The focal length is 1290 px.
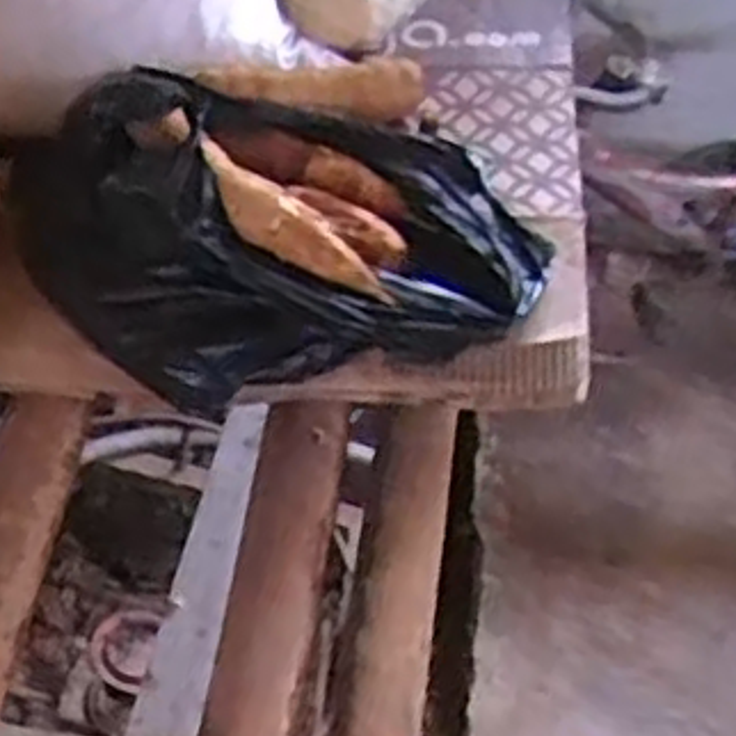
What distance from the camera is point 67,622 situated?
1.696m

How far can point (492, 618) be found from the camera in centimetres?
174.2

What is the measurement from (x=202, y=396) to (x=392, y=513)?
14.2 centimetres

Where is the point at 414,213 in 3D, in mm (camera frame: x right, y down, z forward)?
(30, -103, 870)

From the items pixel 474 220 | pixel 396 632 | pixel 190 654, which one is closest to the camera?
pixel 396 632

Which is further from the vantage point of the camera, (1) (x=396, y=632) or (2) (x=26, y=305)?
(2) (x=26, y=305)

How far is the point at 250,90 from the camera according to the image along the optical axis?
0.898 m

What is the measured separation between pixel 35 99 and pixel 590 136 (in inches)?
43.08

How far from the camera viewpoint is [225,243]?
776 mm

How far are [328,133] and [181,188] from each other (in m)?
0.149

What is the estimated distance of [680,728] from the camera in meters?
1.651

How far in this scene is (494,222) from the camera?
0.847 metres

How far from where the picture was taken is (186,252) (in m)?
0.782

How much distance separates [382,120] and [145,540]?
3.465 ft

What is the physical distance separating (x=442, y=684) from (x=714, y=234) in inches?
29.64

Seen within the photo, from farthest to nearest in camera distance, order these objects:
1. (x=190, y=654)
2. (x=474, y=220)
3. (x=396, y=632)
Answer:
(x=190, y=654)
(x=474, y=220)
(x=396, y=632)

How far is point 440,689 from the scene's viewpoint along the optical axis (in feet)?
5.473

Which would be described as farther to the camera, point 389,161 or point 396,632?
point 389,161

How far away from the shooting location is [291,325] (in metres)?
0.776

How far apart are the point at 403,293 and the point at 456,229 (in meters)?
0.102

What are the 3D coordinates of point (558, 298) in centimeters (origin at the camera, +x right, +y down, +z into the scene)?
(11.8, -4.4, 82.6)

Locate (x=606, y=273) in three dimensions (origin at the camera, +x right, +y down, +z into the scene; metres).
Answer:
(0.390, -0.158, 2.194)
